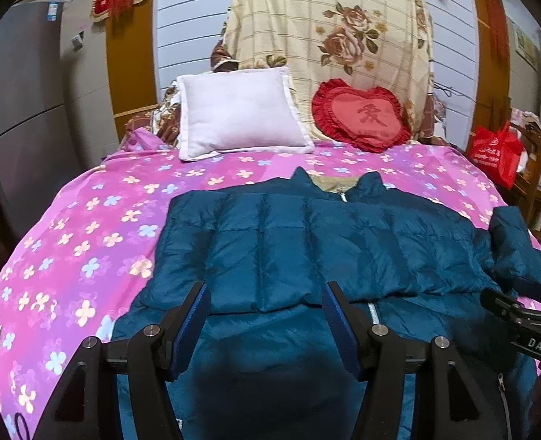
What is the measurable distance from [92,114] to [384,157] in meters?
1.658

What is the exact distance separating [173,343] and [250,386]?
12.2 cm

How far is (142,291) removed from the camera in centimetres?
20.7

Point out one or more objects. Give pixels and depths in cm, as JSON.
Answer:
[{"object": "pink flowered bedspread", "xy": [82, 238], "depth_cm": 32.9}, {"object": "white pillow", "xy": [240, 112], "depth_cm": 63.8}]

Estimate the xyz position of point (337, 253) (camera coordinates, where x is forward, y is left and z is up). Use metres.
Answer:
(0.235, -0.073, -0.036)

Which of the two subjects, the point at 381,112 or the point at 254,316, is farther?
the point at 381,112

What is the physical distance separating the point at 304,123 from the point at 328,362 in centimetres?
86.4

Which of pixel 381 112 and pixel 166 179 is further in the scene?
pixel 381 112

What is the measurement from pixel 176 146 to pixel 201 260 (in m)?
0.646

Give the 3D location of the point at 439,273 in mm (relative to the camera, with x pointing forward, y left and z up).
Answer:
(227, -221, -67)

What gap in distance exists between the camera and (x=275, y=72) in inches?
28.74

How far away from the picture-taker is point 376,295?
21.0cm

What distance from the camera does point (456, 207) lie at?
0.425m

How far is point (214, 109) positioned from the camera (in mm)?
632

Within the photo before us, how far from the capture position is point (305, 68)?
2.522 feet

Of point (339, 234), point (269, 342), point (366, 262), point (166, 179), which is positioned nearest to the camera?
point (269, 342)

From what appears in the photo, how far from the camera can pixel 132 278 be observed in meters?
0.263

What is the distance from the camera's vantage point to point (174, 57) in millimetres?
845
